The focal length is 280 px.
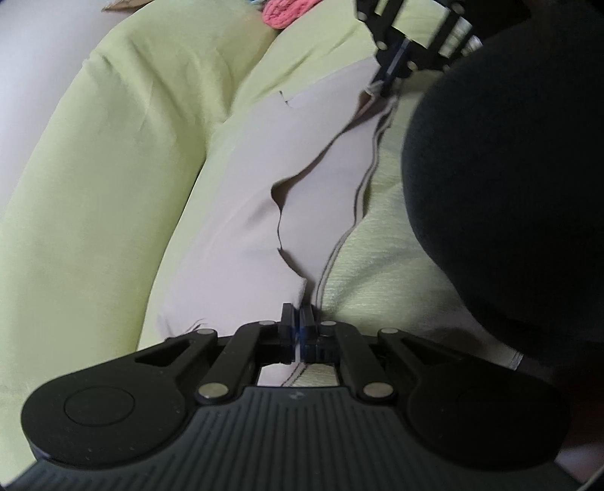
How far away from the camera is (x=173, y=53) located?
0.608m

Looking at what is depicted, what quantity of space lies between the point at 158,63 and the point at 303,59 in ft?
1.489

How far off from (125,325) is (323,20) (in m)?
0.822

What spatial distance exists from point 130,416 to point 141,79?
0.808 meters

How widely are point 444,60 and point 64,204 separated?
725mm

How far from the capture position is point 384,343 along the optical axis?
88 mm

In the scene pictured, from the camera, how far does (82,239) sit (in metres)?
0.492

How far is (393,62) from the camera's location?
205 mm

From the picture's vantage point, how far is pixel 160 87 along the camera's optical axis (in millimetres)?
610

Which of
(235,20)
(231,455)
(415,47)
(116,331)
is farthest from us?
(235,20)

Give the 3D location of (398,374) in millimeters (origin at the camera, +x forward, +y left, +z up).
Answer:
(74, -30, -40)

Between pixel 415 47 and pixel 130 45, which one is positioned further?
pixel 130 45

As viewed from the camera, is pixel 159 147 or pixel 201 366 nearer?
pixel 201 366

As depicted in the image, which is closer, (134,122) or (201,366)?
(201,366)

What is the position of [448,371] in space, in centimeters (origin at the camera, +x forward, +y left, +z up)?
(6.2, -4.0, -3.5)

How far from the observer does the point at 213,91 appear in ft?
2.251

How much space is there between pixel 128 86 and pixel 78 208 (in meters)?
0.351

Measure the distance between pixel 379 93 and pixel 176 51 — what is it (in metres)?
0.699

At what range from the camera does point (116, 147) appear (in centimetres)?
54.8

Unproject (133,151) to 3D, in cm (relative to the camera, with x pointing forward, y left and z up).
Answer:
(57.4, 40.3, 22.2)

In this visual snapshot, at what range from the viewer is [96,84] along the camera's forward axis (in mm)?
503

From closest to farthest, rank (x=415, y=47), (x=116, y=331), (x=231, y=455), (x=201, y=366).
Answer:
1. (x=231, y=455)
2. (x=201, y=366)
3. (x=415, y=47)
4. (x=116, y=331)

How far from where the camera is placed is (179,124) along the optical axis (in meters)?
0.657
